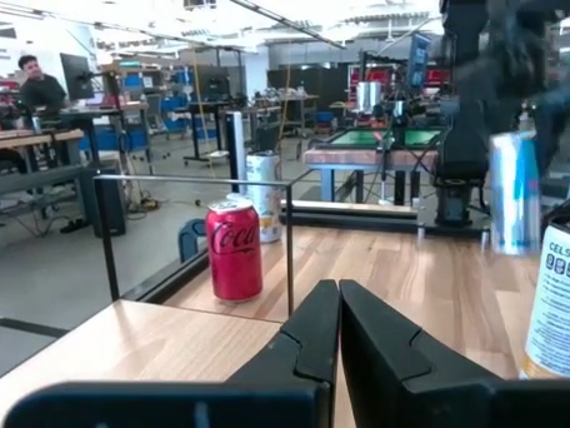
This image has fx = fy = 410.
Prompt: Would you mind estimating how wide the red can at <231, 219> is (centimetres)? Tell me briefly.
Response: Around 6.1 centimeters, I'd say.

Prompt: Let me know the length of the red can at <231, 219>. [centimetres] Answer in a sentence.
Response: My estimate is 12.9 centimeters.

